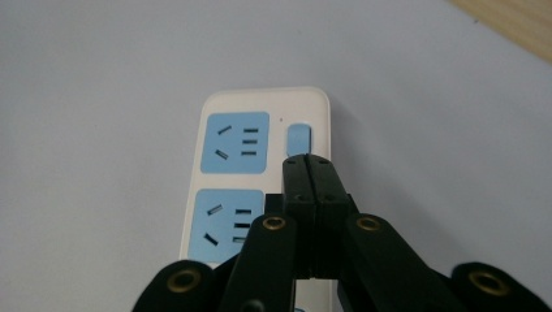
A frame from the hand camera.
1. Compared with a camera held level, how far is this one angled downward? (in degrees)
68
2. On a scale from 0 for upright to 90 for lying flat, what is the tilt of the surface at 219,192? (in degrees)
89
